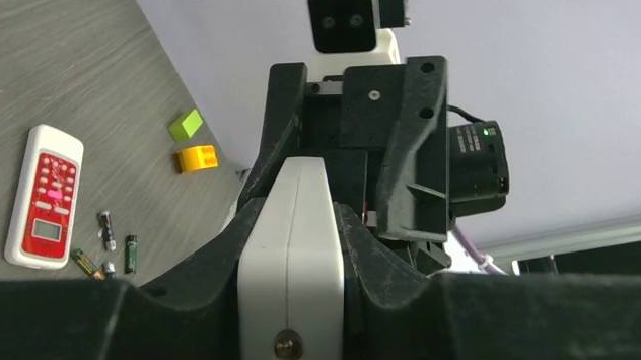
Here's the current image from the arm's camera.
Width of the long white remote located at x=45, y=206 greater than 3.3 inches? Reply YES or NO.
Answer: NO
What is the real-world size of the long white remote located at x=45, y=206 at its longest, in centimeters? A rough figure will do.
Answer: about 13 centimeters
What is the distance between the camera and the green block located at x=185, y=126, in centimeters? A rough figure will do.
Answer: about 62 centimeters
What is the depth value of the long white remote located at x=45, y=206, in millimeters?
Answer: about 397 millimeters
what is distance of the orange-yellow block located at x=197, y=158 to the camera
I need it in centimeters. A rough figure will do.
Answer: about 61 centimeters
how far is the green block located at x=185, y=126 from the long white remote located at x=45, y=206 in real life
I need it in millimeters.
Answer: about 252 millimeters
